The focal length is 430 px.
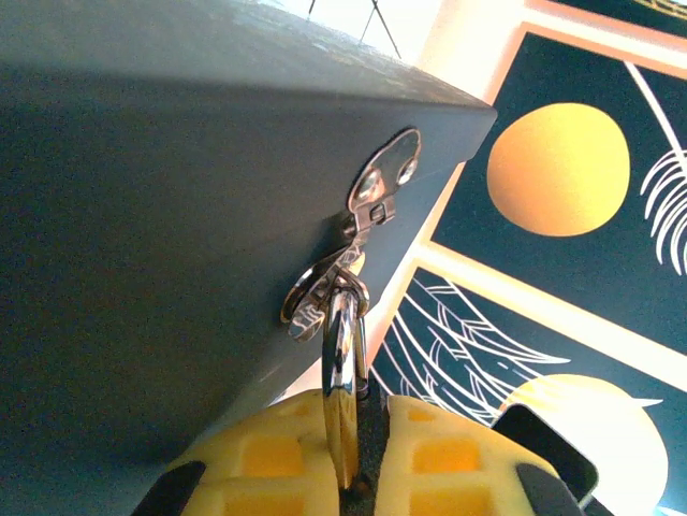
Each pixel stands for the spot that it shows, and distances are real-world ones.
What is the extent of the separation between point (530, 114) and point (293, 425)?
0.606m

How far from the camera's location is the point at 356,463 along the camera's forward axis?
7.0cm

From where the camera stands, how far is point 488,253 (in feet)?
1.979

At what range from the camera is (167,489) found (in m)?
0.056

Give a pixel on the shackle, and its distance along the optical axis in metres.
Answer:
[344, 355], 0.072 metres

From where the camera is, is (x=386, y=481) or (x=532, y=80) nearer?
(x=386, y=481)

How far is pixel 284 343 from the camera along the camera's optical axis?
87mm

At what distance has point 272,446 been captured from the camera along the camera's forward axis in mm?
70

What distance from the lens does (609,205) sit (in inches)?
21.82

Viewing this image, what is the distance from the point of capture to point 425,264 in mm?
630

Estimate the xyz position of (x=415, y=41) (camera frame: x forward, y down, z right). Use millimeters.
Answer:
(511, -265, 90)

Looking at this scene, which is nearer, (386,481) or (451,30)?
(386,481)

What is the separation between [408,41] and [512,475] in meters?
0.515

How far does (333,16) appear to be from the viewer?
31.0 cm

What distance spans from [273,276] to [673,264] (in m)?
0.643

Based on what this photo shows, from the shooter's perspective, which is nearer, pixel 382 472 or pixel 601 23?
pixel 382 472

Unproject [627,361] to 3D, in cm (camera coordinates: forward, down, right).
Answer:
(56.4, 13.5, 38.4)

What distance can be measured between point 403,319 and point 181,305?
61.2 cm
